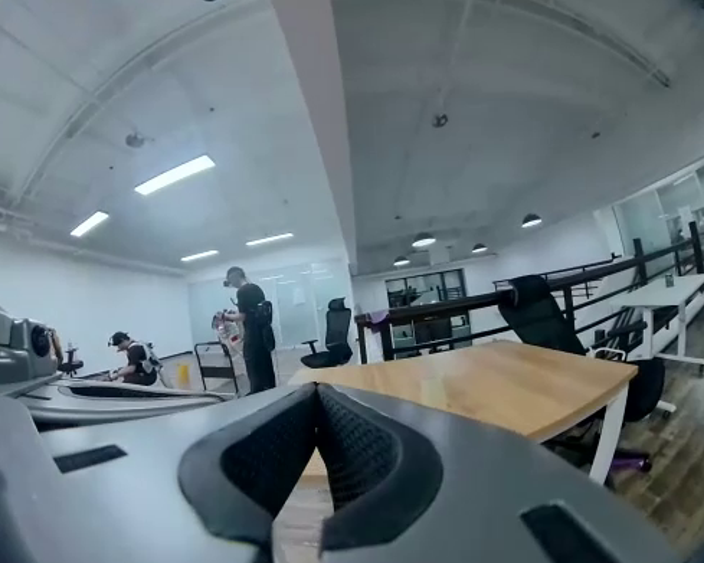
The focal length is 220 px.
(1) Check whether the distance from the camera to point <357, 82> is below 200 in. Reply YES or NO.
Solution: YES.
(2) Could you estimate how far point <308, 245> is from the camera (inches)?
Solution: 246.8
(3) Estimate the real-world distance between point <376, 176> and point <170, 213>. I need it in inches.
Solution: 180.5
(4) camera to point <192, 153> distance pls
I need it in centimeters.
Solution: 247.4
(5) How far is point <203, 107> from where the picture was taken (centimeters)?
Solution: 183.6
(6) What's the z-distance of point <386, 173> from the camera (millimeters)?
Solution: 4091
